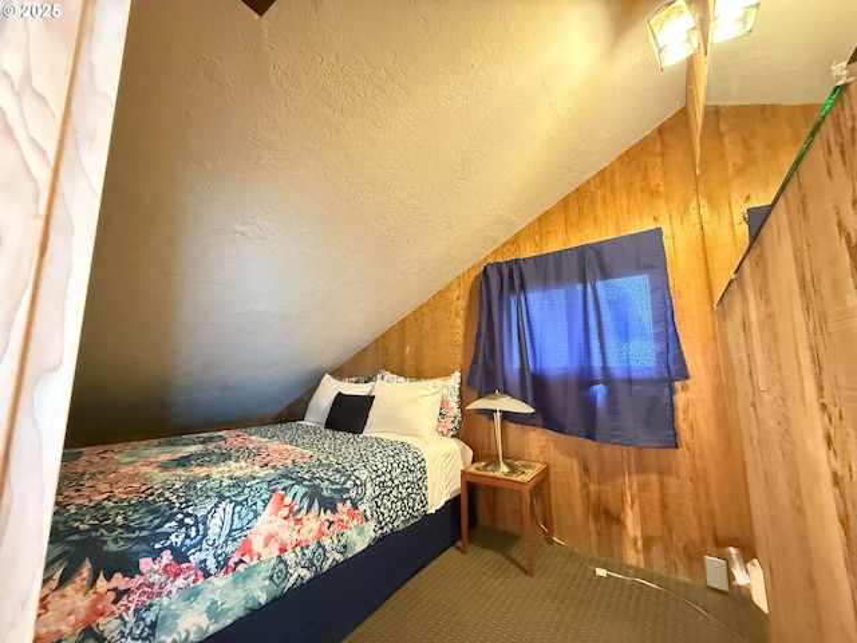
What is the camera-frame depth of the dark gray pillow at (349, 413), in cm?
253.7
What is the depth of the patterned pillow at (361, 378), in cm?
292.8
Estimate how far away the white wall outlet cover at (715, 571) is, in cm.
166.4
